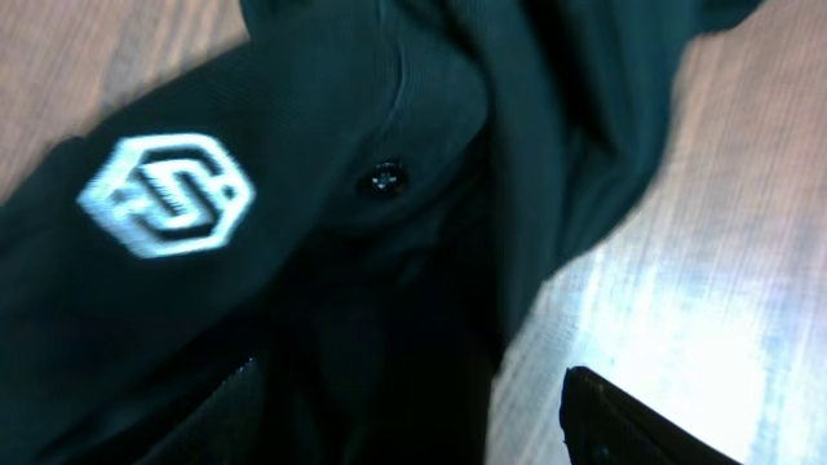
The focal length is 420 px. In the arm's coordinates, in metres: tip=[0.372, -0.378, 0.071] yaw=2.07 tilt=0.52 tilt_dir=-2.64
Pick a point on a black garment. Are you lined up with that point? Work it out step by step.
Black garment: pixel (359, 292)
Spot straight below the gripper: (411, 333)
Gap right in the picture ≈ -0.020 m
Gap up in the picture ≈ 0.015 m
Picture right, in the arm's axes = (cos(yaw), sin(yaw)) = (cos(2.07), sin(2.07)) = (-0.479, 0.878)
Picture up, in the arm's axes = (-sin(yaw), cos(yaw)) = (-0.878, -0.479)
Move = gap right × picture right + gap up × picture up = -0.020 × (-0.479, 0.878) + 0.015 × (-0.878, -0.479) = (-0.004, -0.025) m
Goal = tip + move = (0.372, -0.378) + (-0.004, -0.025) = (0.368, -0.403) m
Distance to move = √((-0.004)² + (-0.025)²) = 0.025 m
Lined up (within 0.02 m)? 0.025 ≥ 0.02, so no
